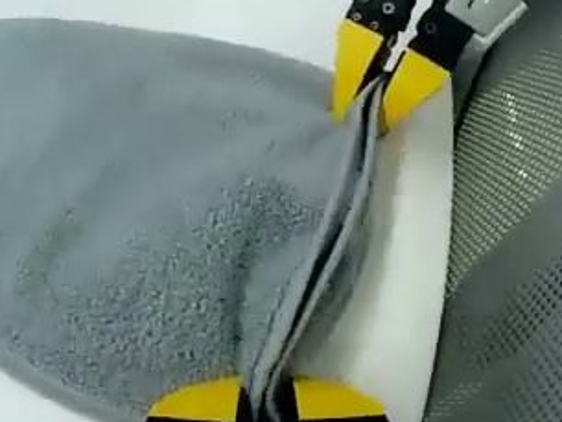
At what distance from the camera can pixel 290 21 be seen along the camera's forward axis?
0.239 m

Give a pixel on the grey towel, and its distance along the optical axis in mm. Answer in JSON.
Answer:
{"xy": [93, 212], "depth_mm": 145}

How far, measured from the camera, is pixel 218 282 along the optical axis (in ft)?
0.439

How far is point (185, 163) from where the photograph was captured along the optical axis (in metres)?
0.161

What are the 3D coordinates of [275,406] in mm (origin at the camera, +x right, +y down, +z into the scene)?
(-2, 58, 107)

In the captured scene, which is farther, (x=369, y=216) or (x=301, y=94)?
(x=301, y=94)

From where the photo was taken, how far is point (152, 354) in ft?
0.394

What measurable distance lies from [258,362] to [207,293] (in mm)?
30

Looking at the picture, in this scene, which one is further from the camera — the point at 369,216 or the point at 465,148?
the point at 465,148

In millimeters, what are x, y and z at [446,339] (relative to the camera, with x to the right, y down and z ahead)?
(70, 55, 148)

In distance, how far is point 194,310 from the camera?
0.128m

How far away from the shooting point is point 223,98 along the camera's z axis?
184mm

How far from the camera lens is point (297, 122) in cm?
17.8

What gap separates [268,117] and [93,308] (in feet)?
0.372

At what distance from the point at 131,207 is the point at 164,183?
17 millimetres

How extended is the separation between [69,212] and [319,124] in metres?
0.118

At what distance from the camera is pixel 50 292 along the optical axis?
12.6cm

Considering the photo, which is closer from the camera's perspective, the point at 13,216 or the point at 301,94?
the point at 13,216
